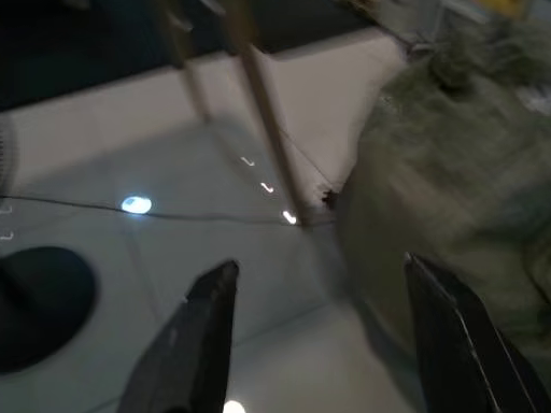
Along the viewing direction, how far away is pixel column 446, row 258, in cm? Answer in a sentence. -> In camera coordinates, pixel column 446, row 258 has a depth of 57.1 centimeters.
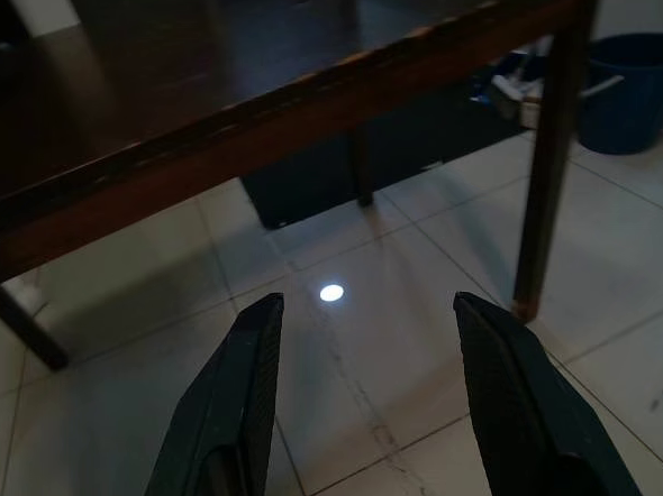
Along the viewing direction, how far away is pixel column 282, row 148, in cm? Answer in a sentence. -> In camera coordinates, pixel column 282, row 148 has a depth of 45.0 centimeters.
